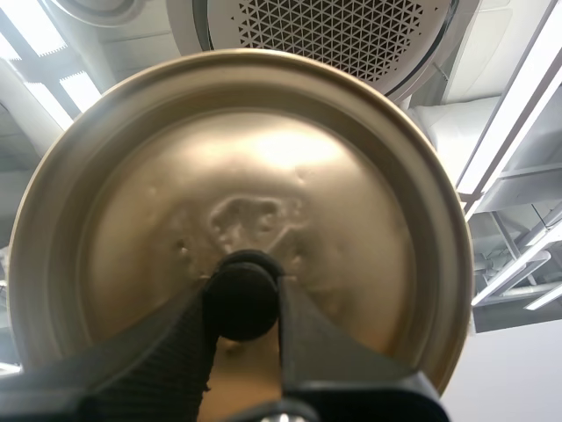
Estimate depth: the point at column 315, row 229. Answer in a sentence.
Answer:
The distance between the lens and the point at column 315, row 229 is 0.147 m.
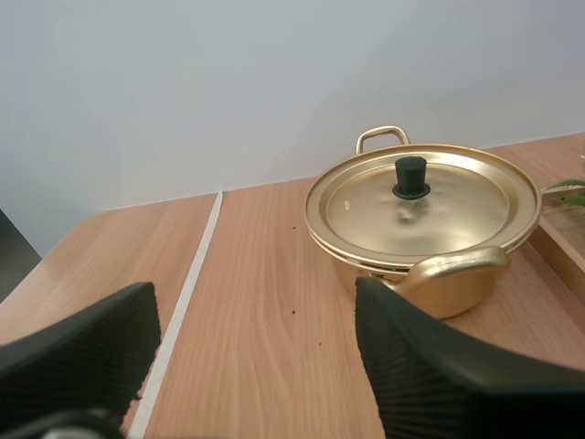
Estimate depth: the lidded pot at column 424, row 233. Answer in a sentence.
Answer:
The distance between the lens and the lidded pot at column 424, row 233 is 0.236 m.
